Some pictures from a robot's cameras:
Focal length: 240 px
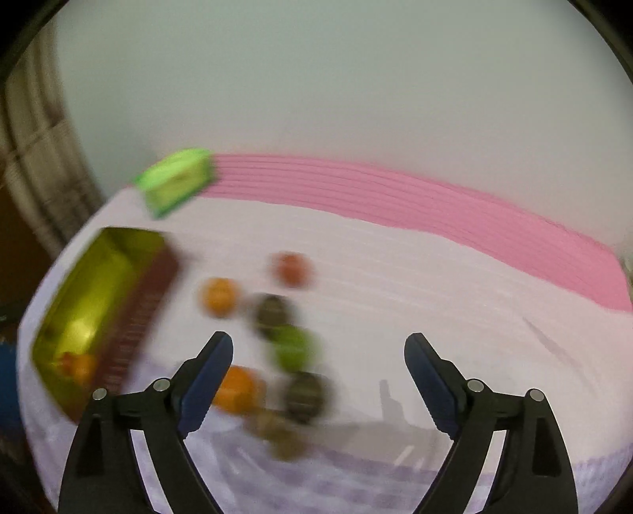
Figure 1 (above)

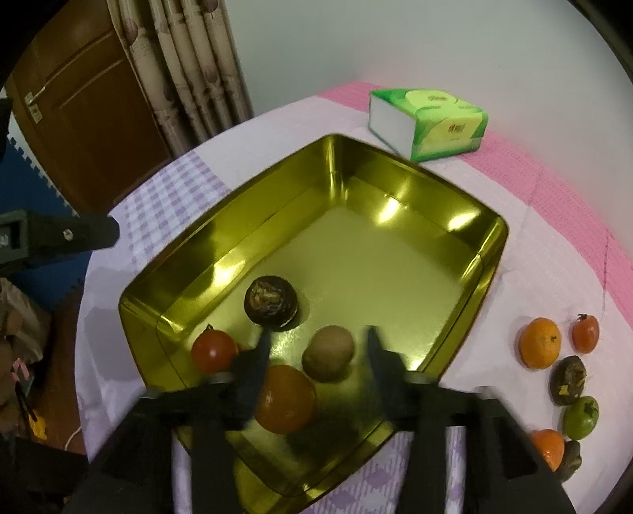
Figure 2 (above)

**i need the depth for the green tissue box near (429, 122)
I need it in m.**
0.201 meters

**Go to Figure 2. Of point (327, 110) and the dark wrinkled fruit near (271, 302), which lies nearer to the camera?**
the dark wrinkled fruit near (271, 302)

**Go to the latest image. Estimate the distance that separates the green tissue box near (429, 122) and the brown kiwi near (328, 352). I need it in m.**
0.238 meters

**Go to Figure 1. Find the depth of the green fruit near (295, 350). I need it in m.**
0.171 meters

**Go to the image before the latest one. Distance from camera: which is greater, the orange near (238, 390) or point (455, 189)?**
point (455, 189)

